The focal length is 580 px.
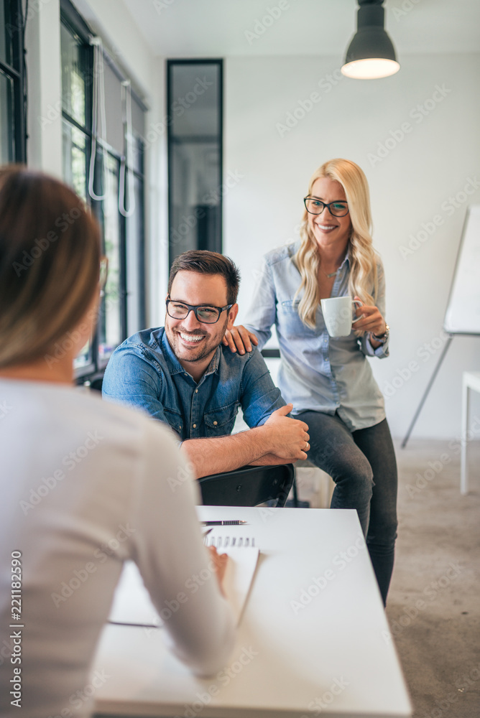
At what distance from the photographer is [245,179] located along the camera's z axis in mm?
4812

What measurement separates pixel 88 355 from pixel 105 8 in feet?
6.70

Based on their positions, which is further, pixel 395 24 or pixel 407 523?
pixel 395 24

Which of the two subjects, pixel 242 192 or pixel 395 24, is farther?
pixel 242 192

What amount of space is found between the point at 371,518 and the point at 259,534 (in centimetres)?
88

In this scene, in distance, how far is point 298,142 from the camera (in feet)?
15.5

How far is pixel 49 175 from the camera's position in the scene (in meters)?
0.58

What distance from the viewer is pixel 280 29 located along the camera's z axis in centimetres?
416

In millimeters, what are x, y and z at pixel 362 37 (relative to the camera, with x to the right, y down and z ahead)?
(700, -1836, 3312)

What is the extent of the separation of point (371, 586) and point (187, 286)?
0.96 metres

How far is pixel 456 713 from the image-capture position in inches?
64.7

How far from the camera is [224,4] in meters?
3.77

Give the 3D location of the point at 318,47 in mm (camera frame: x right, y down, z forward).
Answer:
(608, -2414, 4484)

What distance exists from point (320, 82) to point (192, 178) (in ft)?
4.22

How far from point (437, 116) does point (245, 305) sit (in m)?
2.16

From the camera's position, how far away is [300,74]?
4.69 meters

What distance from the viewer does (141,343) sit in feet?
5.20

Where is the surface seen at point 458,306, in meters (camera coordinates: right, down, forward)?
(1.60, -0.39, 4.25)

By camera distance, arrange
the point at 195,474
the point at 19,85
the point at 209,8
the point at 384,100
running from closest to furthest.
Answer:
the point at 195,474
the point at 19,85
the point at 209,8
the point at 384,100

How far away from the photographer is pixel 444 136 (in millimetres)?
4652

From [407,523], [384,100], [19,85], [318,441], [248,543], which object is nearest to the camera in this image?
[248,543]

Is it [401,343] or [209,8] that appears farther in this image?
[401,343]

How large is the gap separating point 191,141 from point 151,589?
15.6 feet
